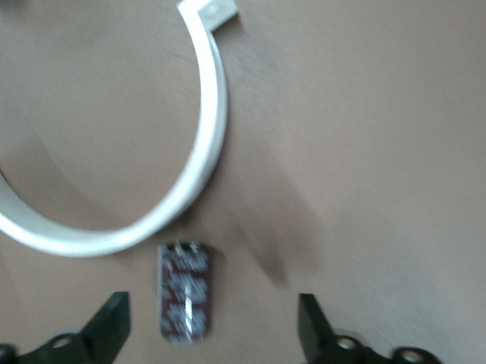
The gripper should line up with the dark cylindrical electrolytic capacitor. Does that mean moving down or up in the image?
Up
If the dark cylindrical electrolytic capacitor stays put, does the gripper need to shift left to align with it? Return a boolean.
True
